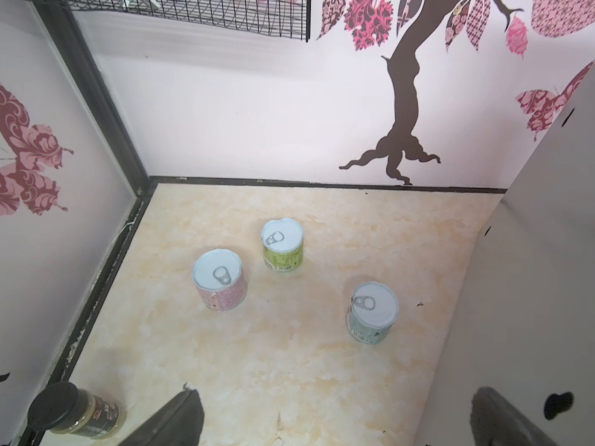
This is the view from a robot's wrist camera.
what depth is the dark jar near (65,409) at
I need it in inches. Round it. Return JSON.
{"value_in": 11}
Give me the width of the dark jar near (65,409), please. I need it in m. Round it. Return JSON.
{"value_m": 0.05}
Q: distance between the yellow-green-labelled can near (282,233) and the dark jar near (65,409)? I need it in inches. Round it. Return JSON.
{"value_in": 13}
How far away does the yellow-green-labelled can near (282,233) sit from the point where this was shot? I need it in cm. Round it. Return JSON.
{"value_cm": 51}
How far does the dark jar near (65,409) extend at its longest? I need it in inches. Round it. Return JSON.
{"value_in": 4}
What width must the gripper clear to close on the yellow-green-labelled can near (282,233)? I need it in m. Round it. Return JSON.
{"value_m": 0.07}
